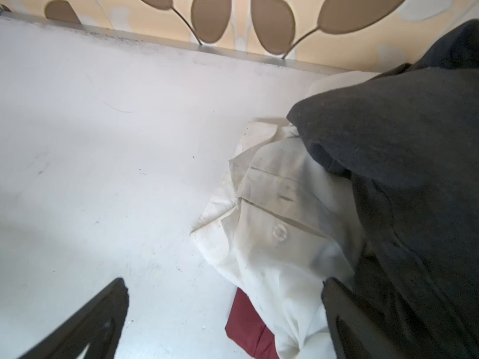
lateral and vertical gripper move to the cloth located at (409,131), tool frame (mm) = right 96, up 59
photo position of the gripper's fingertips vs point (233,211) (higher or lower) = lower
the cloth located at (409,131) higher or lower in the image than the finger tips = higher
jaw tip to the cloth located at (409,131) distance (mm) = 120
